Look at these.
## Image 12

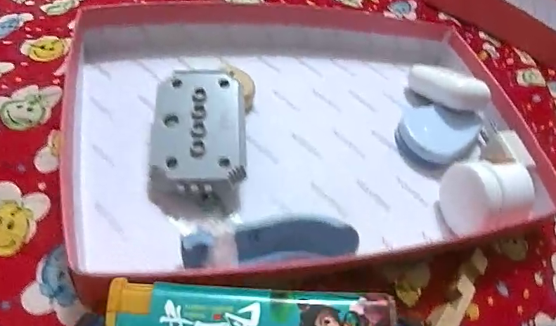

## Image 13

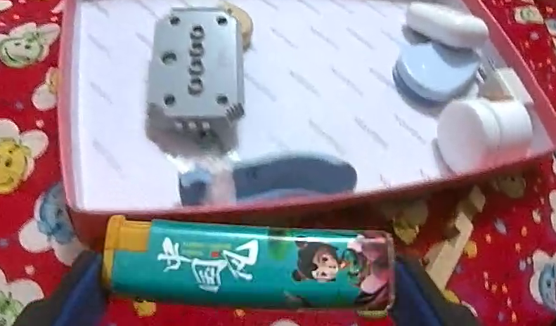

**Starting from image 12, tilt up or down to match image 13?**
down

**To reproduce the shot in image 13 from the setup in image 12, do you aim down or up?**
down

